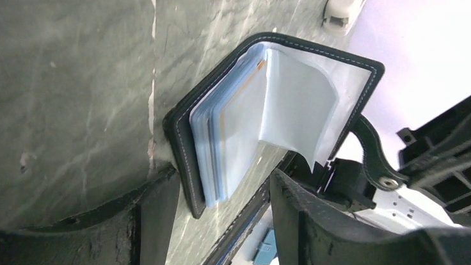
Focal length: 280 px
- For alignment with the card holder seen at (178, 122), what lateral step should the arm take? Use a full sentence.
- The side offset from the fingertips to the card holder seen at (178, 122) works out to 1.9 cm to the left.
